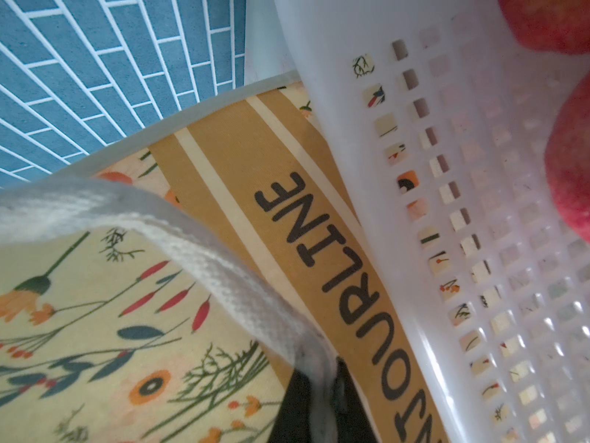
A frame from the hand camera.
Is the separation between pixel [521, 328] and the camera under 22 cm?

yes

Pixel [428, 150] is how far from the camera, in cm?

roughly 9.0 cm

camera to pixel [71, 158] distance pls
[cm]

roughly 57.3 cm

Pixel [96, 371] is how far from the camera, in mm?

roughly 108 mm

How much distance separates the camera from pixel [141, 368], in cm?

roughly 10.8 cm

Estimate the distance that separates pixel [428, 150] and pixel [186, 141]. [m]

roughly 0.130 m

